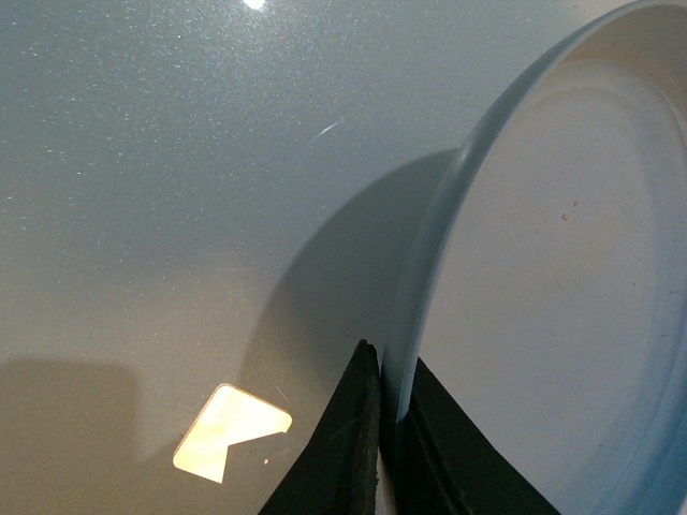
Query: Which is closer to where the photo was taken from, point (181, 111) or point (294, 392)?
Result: Point (181, 111).
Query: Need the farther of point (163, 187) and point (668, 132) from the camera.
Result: Point (668, 132).
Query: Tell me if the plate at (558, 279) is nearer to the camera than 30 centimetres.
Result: Yes.
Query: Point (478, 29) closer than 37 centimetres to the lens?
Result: Yes.
